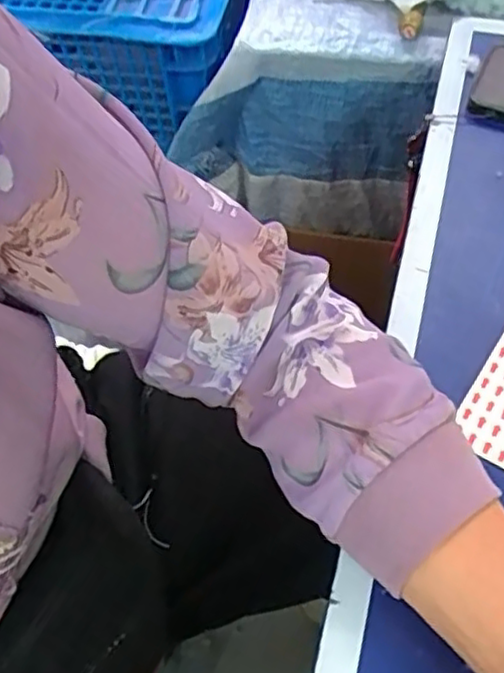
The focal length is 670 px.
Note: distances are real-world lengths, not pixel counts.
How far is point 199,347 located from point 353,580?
0.455 ft

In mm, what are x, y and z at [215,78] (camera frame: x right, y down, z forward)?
(-35, -247, 642)

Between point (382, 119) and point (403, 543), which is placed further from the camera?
point (382, 119)

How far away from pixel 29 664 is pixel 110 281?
0.755 ft

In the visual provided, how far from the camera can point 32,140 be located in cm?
24.5

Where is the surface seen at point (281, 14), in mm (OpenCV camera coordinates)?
(28, -302, 624)

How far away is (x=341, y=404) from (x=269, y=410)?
4.3cm

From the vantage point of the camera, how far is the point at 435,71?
0.58 m

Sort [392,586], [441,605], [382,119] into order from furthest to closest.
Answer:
[382,119] → [392,586] → [441,605]

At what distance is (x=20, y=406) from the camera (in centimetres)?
30.6

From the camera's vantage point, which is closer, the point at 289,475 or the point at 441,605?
the point at 441,605

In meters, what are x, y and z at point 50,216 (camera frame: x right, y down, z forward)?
(-0.077, -0.046, 0.260)

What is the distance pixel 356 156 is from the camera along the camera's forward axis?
26.68 inches

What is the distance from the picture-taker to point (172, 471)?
49.6 centimetres

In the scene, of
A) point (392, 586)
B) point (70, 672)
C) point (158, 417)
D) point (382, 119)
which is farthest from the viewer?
point (382, 119)

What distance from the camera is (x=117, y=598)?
398mm

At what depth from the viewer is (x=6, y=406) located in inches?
11.69

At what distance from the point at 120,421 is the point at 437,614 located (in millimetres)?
278

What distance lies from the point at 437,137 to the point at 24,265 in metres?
0.35

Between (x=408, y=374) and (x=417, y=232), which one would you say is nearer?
(x=408, y=374)

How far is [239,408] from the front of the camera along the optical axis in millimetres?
359

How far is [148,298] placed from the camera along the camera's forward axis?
0.983ft
